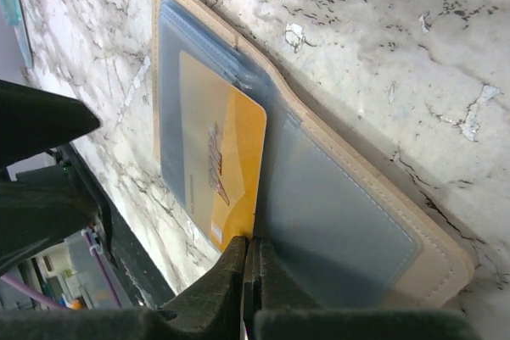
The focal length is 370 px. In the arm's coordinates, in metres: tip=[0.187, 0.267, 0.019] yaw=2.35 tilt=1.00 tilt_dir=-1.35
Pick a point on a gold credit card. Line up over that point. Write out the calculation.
Gold credit card: at (221, 116)
Where the gripper would land: (269, 235)
Gap right in the picture ~ -0.019 m
Gap up in the picture ~ 0.048 m
Picture right, in the arm's axes = (cos(yaw), sin(yaw)) = (cos(2.35), sin(2.35)) = (-0.703, 0.711)
Picture up, in the arm's axes = (-sin(yaw), cos(yaw)) = (-0.711, -0.703)
Move = gap right * picture right + gap up * picture up = -0.019 * (-0.703, 0.711) + 0.048 * (-0.711, -0.703) = (-0.021, -0.047) m
Target = tip + move = (0.187, 0.267) + (-0.021, -0.047) = (0.166, 0.220) m
Length of the move = sqrt((-0.021)**2 + (-0.047)**2) = 0.051 m
Lined up already (within 0.02 m)? 0.051 >= 0.02, so no
